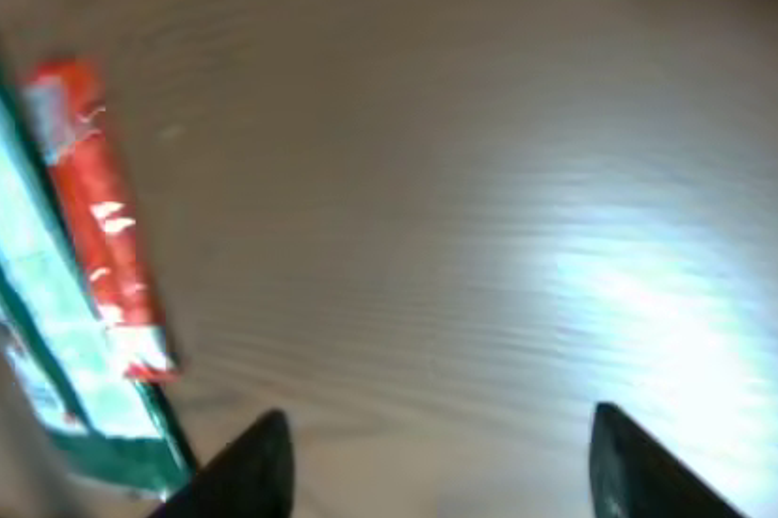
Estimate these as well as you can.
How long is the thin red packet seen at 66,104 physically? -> 158mm.
